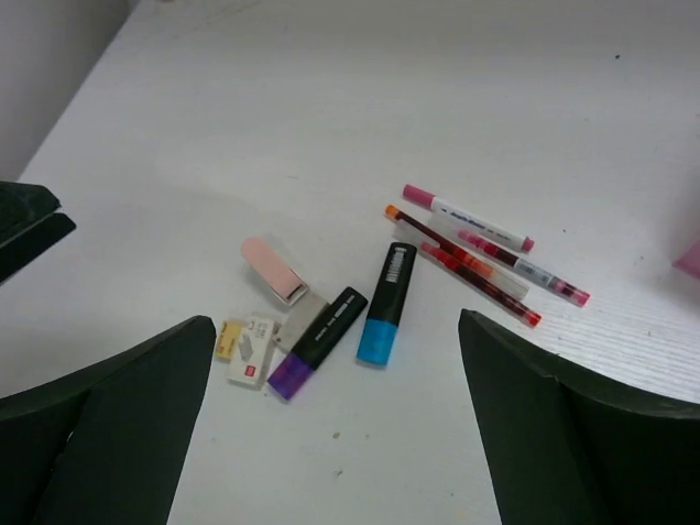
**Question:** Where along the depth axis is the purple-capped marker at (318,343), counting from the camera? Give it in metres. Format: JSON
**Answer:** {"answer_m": 0.349}

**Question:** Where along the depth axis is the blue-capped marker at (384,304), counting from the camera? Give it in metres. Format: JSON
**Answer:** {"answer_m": 0.347}

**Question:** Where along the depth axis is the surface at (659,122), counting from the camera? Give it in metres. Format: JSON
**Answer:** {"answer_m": 0.366}

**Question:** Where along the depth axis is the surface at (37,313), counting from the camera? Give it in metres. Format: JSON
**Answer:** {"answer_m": 0.459}

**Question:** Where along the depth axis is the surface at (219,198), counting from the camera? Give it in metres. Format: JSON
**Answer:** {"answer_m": 0.458}

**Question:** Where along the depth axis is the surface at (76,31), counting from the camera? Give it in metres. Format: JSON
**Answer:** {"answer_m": 0.652}

